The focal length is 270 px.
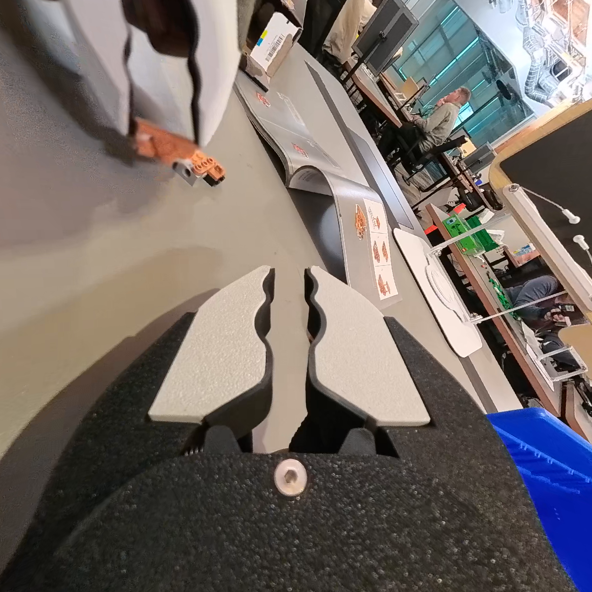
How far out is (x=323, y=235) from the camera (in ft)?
0.968

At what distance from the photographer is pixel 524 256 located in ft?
10.848

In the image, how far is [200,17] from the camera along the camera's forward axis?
13.3 centimetres

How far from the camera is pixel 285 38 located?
0.361 meters

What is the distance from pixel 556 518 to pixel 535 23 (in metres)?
7.154

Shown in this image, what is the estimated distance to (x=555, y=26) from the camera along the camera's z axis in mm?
4196

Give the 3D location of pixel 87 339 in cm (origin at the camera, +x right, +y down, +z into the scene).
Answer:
(-8.9, 1.9, 11.6)

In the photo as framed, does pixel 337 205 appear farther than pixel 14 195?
Yes

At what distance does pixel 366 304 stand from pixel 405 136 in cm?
422.4

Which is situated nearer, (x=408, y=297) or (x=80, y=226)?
(x=80, y=226)

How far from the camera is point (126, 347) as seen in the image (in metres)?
0.124

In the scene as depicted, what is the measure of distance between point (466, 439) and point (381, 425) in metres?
0.018

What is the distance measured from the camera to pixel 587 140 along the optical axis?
0.401 metres

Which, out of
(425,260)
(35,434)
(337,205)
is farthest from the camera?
(425,260)

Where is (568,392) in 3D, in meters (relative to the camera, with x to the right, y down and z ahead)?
(1.479, 0.521, 1.530)

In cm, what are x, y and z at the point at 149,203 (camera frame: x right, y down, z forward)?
(-9.0, -5.8, 16.5)

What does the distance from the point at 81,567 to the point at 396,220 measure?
0.550m

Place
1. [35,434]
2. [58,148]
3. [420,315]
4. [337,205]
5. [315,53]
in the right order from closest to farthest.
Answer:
[35,434], [58,148], [337,205], [420,315], [315,53]

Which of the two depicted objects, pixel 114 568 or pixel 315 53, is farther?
pixel 315 53

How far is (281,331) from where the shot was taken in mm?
192

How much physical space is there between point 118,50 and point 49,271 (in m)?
0.107

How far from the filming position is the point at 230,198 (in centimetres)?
21.9

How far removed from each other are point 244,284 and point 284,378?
8.9 centimetres
